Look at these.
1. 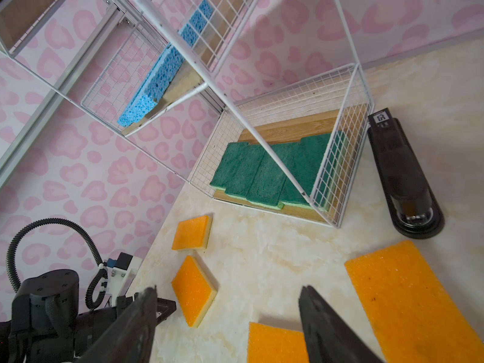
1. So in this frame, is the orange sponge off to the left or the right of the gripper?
right
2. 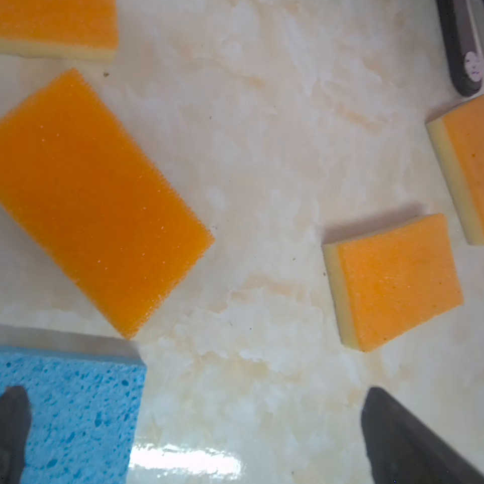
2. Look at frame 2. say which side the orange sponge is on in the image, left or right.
left
